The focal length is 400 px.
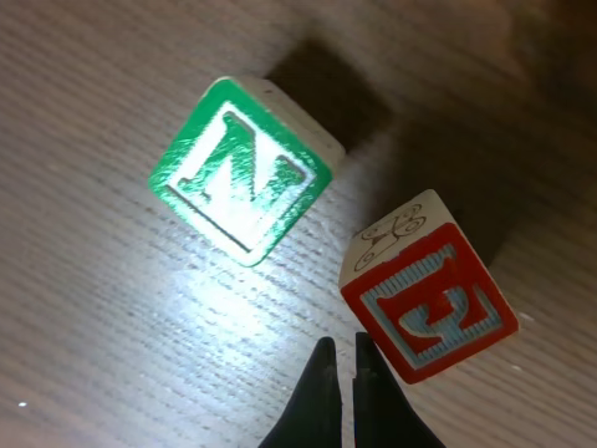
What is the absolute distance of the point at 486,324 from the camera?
82mm

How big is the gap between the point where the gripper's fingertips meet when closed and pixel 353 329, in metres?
0.030

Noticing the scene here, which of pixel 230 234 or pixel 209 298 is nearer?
pixel 230 234

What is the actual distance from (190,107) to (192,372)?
0.086 meters

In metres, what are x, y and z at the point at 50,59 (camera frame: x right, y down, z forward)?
(-0.067, -0.045, 0.114)

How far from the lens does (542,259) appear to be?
10.6 cm

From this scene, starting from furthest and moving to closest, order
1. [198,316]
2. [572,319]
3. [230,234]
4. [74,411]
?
[74,411] > [198,316] > [572,319] > [230,234]

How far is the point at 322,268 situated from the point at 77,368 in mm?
96

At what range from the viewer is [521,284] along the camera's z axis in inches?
4.29

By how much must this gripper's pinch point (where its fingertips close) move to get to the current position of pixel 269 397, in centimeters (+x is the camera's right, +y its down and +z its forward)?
(-1.8, 2.4, 4.2)

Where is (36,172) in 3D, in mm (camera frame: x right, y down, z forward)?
(-77, -15, 126)

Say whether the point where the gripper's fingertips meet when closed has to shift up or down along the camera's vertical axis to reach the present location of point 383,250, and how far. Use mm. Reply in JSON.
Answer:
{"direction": "up", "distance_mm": 28}

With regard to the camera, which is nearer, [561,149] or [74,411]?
[561,149]

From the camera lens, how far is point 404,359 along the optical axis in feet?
0.288

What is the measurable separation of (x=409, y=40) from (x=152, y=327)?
0.115 metres

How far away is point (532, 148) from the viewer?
0.098m

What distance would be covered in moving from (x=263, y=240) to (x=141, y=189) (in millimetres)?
54

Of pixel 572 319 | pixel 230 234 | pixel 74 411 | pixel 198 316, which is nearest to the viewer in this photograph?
pixel 230 234

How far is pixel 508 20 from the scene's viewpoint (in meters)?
0.091

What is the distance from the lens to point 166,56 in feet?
0.355

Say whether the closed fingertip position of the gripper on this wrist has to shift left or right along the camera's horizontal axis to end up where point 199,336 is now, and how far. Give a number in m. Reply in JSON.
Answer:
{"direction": "left", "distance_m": 0.040}

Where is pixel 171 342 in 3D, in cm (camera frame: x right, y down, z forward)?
(-4.1, 3.9, 13.6)

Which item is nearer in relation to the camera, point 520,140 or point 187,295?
point 520,140

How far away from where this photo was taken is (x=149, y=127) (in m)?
0.115

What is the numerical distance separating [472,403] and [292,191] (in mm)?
94

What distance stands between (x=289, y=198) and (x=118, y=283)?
0.256ft

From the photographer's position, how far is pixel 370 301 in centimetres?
8.5
